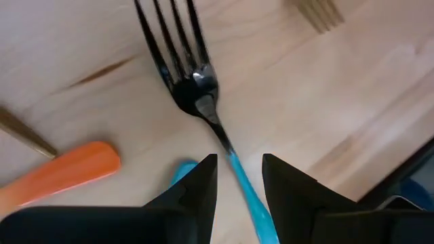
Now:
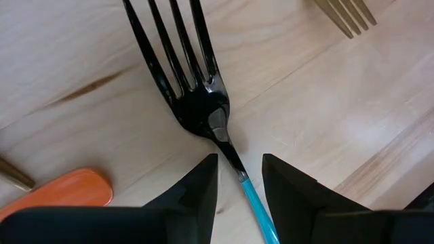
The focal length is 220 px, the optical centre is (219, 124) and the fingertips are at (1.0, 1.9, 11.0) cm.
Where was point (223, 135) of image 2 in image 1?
[213, 116]
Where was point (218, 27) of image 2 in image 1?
[211, 22]
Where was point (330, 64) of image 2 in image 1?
[306, 56]
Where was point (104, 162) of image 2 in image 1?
[112, 136]
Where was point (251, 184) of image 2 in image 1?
[237, 159]
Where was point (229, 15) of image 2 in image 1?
[220, 12]
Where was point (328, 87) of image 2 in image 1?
[305, 76]
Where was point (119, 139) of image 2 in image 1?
[125, 117]
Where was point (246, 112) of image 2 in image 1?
[233, 95]
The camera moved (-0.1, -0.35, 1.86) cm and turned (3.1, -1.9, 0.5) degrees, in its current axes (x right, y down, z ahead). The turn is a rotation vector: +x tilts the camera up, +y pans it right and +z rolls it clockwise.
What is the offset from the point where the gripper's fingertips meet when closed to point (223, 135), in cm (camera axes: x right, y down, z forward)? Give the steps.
In image 1: (213, 116)
Lens distortion: small
Without the rotation = (213, 116) rotated by (-3.1, 1.9, -0.5) degrees = (220, 128)
Disparity in y = 128 − 135 = -7 px, too small to triangulate
Depth ≈ 10.2 cm
Right of the camera = (x − centre x) × depth ÷ focal length = (223 − 219) × 10.2 ÷ 220 = 0.2 cm
Down from the camera = (y − centre y) × depth ÷ focal length = (135 − 124) × 10.2 ÷ 220 = 0.5 cm
From the fingertips = (right, down, depth) − fingertips = (0.2, 0.5, 10.2) − (1.0, 1.9, 11.0) = (-0.8, -1.4, -0.8) cm
Would closing now pinch that exact spot? maybe
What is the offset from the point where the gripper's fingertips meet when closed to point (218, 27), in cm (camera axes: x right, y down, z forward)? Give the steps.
In image 1: (211, 22)
Lens distortion: small
Without the rotation = (211, 22) rotated by (-3.1, 1.9, -0.5) degrees = (218, 36)
Disparity in y = 36 − 27 = 9 px, too small to triangulate
Depth ≈ 9.1 cm
Right of the camera = (x − centre x) × depth ÷ focal length = (218 − 219) × 9.1 ÷ 220 = 0.0 cm
Down from the camera = (y − centre y) × depth ÷ focal length = (27 − 124) × 9.1 ÷ 220 = -4.0 cm
From the fingertips = (right, down, depth) − fingertips = (0.0, -4.0, 9.1) − (1.0, 1.9, 11.0) = (-1.0, -5.9, -1.9) cm
Would closing now pinch that exact spot? no
